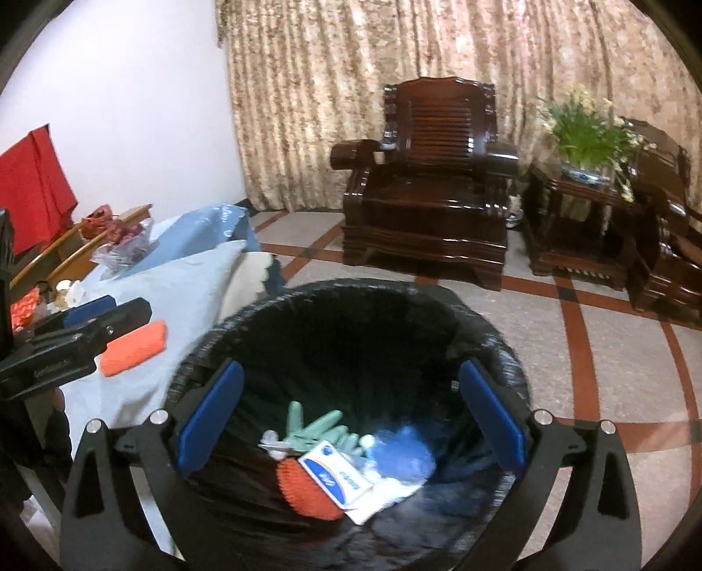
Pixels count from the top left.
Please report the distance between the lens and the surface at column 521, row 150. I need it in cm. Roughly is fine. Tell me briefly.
The surface at column 521, row 150 lies at roughly 122 cm from the camera.
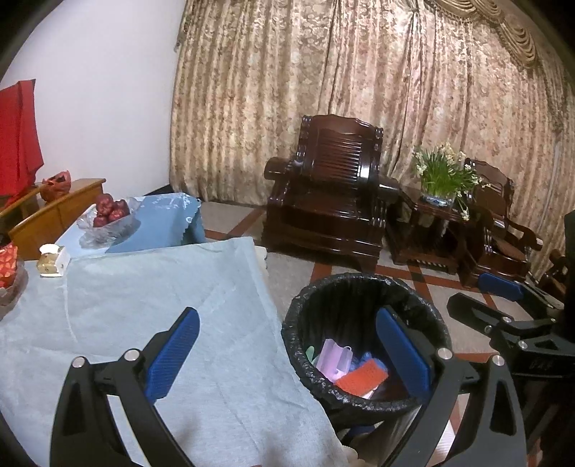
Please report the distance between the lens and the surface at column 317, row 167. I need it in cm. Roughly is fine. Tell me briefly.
The surface at column 317, row 167 lies at roughly 174 cm from the camera.
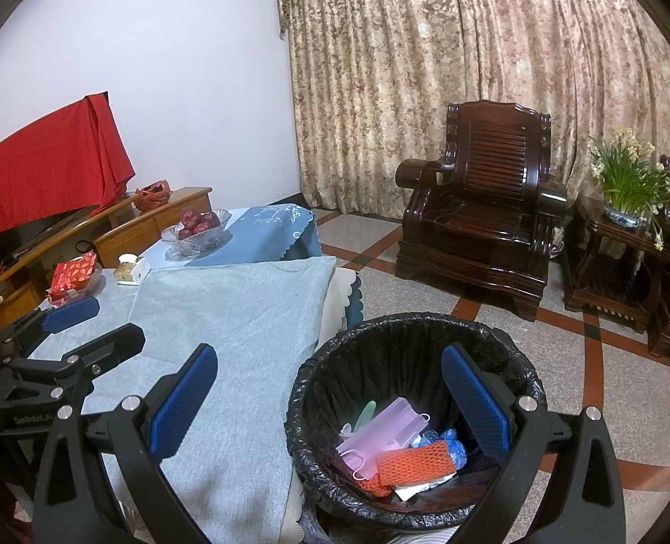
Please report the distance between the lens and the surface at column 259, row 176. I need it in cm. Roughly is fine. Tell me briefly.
The surface at column 259, row 176 lies at roughly 232 cm from the camera.
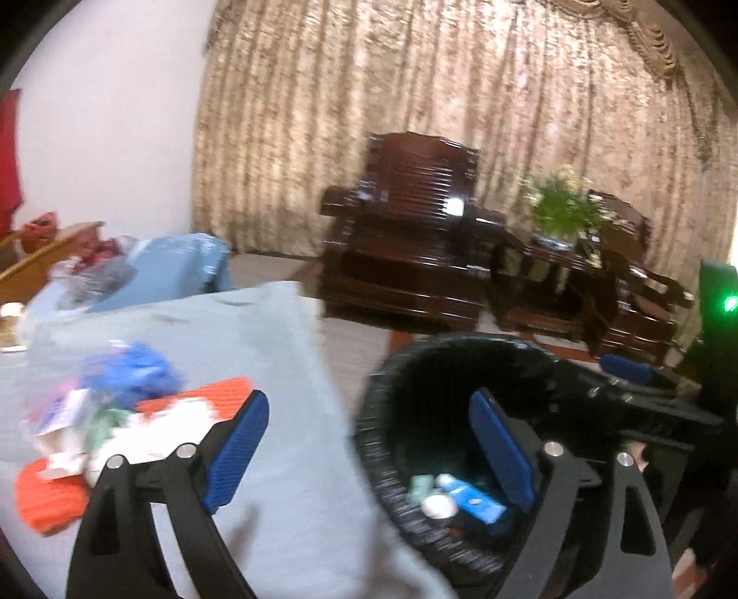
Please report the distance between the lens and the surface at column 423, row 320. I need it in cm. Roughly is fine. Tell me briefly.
The surface at column 423, row 320 lies at roughly 144 cm from the camera.
